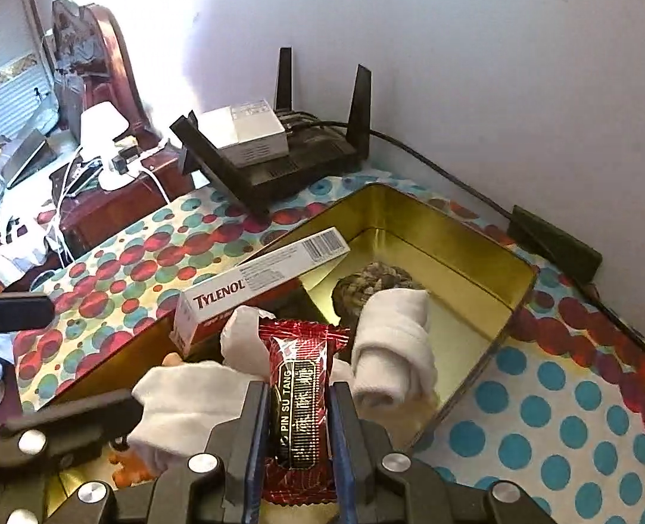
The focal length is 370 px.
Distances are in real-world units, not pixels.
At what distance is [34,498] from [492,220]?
0.381m

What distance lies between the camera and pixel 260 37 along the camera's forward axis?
17.94 inches

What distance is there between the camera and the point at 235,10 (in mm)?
457

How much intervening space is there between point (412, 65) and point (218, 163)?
0.692ft

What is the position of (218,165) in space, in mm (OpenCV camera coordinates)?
(-87, -84, 298)

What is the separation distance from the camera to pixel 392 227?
1.027 ft

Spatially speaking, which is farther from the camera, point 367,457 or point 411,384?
point 411,384

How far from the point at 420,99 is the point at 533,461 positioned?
0.330 metres

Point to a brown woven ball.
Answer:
(370, 283)

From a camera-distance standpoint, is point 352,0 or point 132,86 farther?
point 132,86

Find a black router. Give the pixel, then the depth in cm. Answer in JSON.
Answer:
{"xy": [286, 158], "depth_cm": 37.2}

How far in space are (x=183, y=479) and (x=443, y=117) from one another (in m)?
0.359

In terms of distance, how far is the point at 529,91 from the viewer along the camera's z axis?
0.246m

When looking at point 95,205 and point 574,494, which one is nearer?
point 574,494

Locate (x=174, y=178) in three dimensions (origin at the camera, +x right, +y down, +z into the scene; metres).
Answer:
(-0.404, -0.237, 0.938)

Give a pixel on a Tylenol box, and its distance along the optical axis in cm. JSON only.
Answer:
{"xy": [251, 295], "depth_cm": 18.0}

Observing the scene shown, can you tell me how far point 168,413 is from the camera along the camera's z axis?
134 millimetres

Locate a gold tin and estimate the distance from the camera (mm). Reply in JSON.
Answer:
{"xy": [507, 277], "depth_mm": 241}

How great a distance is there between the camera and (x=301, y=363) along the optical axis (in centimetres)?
11.8

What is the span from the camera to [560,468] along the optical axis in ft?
0.550

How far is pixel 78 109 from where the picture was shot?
116.5 centimetres

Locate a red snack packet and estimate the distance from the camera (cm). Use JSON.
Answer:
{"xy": [301, 408], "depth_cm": 10.7}
